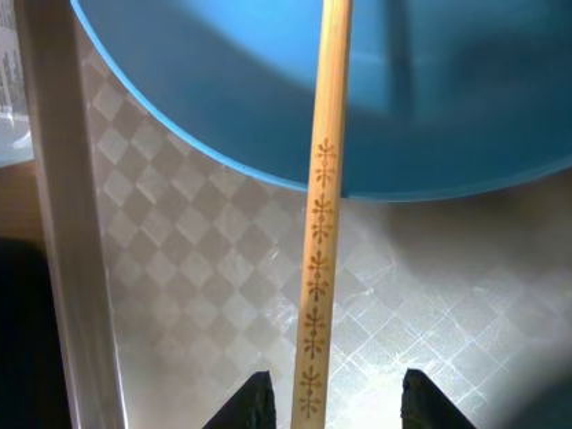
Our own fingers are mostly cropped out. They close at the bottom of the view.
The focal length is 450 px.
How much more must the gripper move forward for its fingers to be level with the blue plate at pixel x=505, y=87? about 67 millimetres
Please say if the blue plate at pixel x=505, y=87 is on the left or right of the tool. right
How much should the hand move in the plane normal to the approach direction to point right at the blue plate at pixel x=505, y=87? right 52 millimetres / up 59 millimetres
